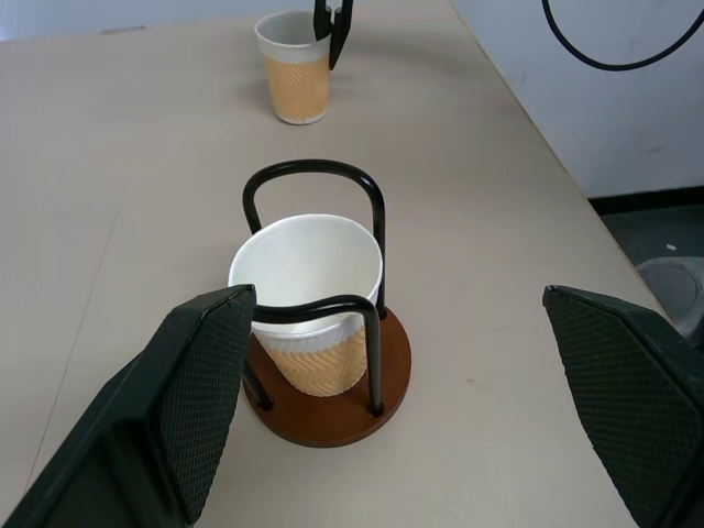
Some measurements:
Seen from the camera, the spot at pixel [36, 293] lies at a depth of 31.2 centimeters.
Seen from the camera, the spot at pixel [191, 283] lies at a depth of 30.9 centimeters.
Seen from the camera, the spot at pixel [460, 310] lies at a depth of 28.5 centimeters.
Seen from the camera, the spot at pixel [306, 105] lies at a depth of 40.9 centimeters.
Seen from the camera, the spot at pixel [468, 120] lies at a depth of 41.9 centimeters.
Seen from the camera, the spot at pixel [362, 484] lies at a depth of 23.0 centimeters.
